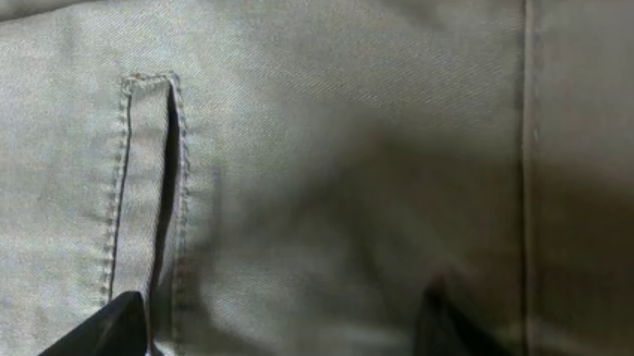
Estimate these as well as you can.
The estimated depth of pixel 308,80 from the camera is 4 inches.
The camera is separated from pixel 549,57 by 4 inches.
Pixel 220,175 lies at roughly 4 inches from the camera.
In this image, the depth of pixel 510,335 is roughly 4 inches.
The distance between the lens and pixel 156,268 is 4 inches.
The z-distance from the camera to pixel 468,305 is 4 inches.
